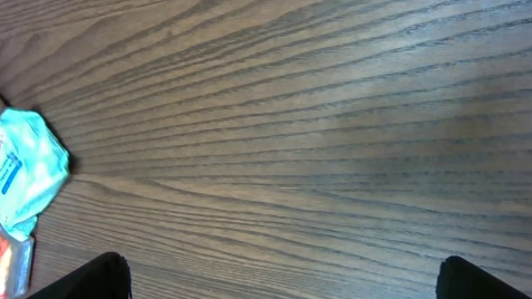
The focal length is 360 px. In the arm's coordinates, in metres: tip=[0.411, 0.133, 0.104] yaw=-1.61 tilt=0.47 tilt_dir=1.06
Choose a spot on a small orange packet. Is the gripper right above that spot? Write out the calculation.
Small orange packet: pixel (2, 263)
Where the gripper would land: (371, 164)
Offset right in the image: about -0.340 m
Offset up in the image: about -0.137 m
Image right, in the arm's axes = (cos(yaw), sin(yaw)) = (cos(-1.61), sin(-1.61)) = (-0.039, -0.999)
Image up, in the arm's axes = (-sin(yaw), cos(yaw)) = (0.999, -0.039)
Move = offset right * image right + offset up * image up = -0.340 * (-0.039, -0.999) + (-0.137) * (0.999, -0.039) = (-0.124, 0.345) m
Target = tip + move = (0.411, 0.133) + (-0.124, 0.345) = (0.287, 0.478) m
Distance to move = sqrt((-0.124)^2 + 0.345^2) = 0.367 m
Lined up (within 0.02 m)? 0.367 >= 0.02, so no
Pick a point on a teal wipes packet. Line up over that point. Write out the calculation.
Teal wipes packet: pixel (17, 184)
Where the gripper would land: (371, 164)
Offset right in the image: about -0.296 m
Offset up in the image: about -0.051 m
Image right, in the arm's axes = (cos(yaw), sin(yaw)) = (cos(-1.61), sin(-1.61)) = (-0.039, -0.999)
Image up, in the arm's axes = (-sin(yaw), cos(yaw)) = (0.999, -0.039)
Move = offset right * image right + offset up * image up = -0.296 * (-0.039, -0.999) + (-0.051) * (0.999, -0.039) = (-0.039, 0.298) m
Target = tip + move = (0.411, 0.133) + (-0.039, 0.298) = (0.372, 0.431) m
Distance to move = sqrt((-0.039)^2 + 0.298^2) = 0.301 m
Lined up before the move (within 0.02 m)? 0.301 >= 0.02, so no
